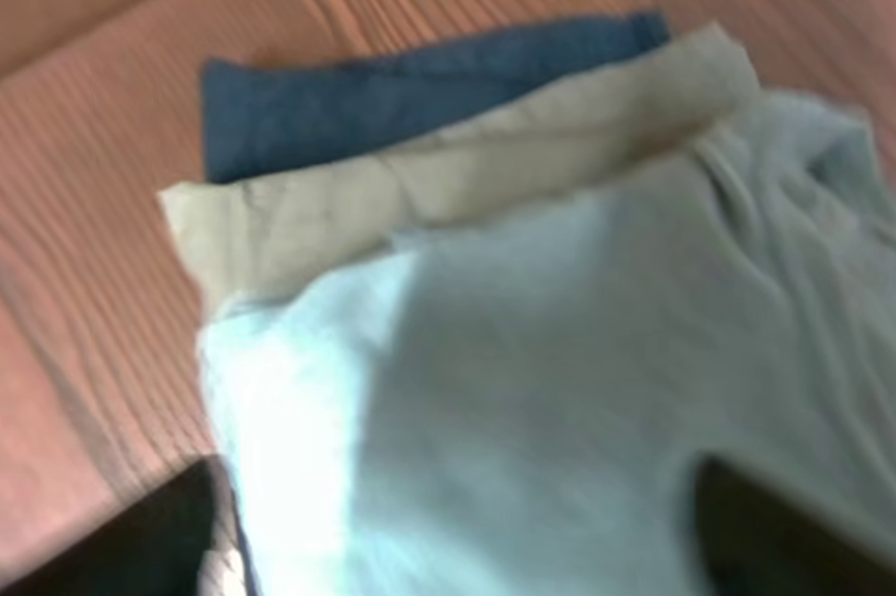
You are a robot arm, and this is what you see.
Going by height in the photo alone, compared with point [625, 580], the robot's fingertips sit higher.
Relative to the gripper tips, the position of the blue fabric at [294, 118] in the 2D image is higher.
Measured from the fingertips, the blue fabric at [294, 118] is 8.6 inches away.
